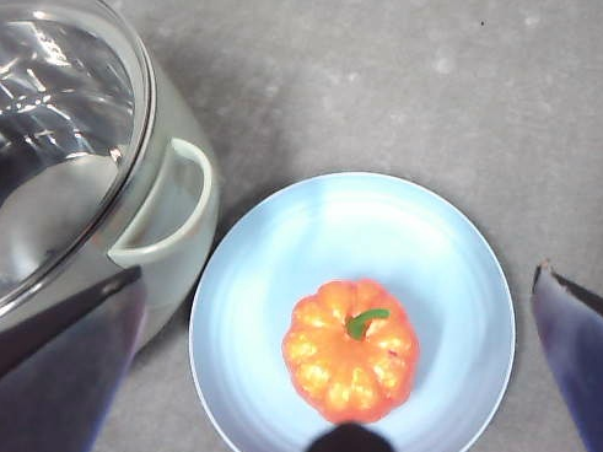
### camera view, up or down, to get the fingers pointed at the orange-red pumpkin seen at (350, 354)
Down

### Need the left-right offset of the orange-red pumpkin seen at (350, 354) wrt the fingertips.
0.2 inches to the right

### Where is the blue plate seen at (429, 237) left-right relative to the gripper fingers, and how far?
2.4 inches to the right

### what's the forward distance to the blue plate seen at (429, 237) from the fingertips along the gripper's axis
8.8 inches

